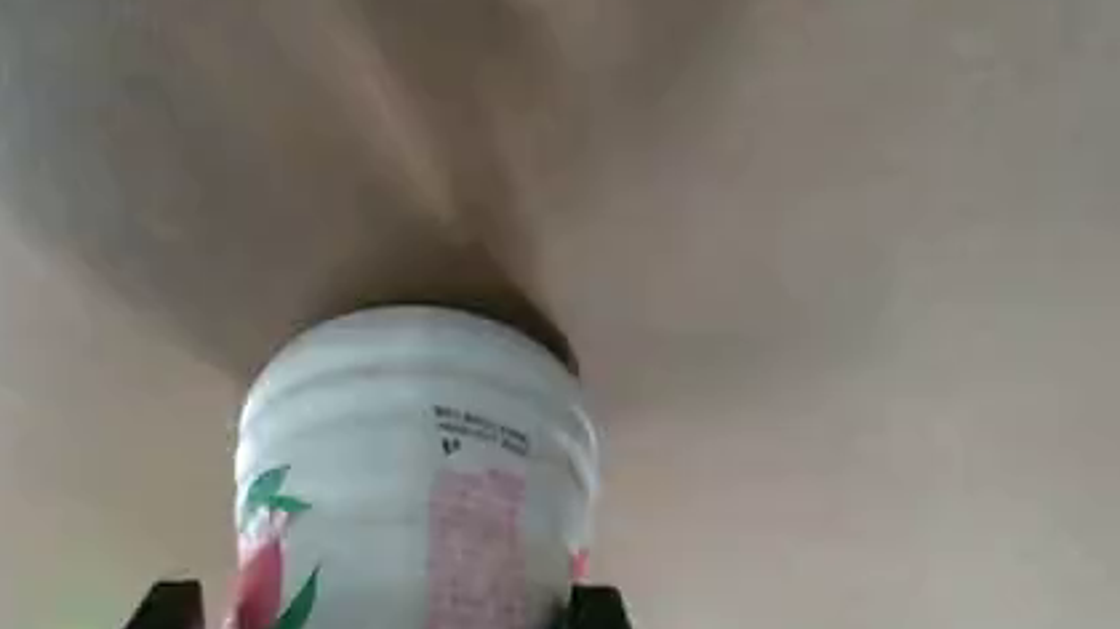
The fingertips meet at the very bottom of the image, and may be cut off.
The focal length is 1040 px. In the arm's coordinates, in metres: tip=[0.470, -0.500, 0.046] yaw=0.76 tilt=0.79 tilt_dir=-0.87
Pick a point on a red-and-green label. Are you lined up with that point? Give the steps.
Red-and-green label: pixel (433, 627)
Going straight down, the gripper lands at: (419, 340)
Offset right in the picture ~ 0.007 m
Offset up in the picture ~ 0.021 m (measured parallel to the ground, though from here the point appears below the landing spot)
Picture right, in the arm's axes = (cos(yaw), sin(yaw)) = (cos(0.76), sin(0.76)) = (0.725, 0.689)
Picture up, in the arm's axes = (-sin(yaw), cos(yaw)) = (-0.689, 0.725)
Move = offset right * picture right + offset up * picture up = 0.007 * (0.725, 0.689) + 0.021 * (-0.689, 0.725) = (-0.009, 0.020) m
New position = tip + move = (0.470, -0.500) + (-0.009, 0.020) = (0.461, -0.480) m
Length of the move = sqrt((-0.009)**2 + 0.020**2) = 0.022 m
Lined up (within 0.02 m)? 0.022 >= 0.02, so no
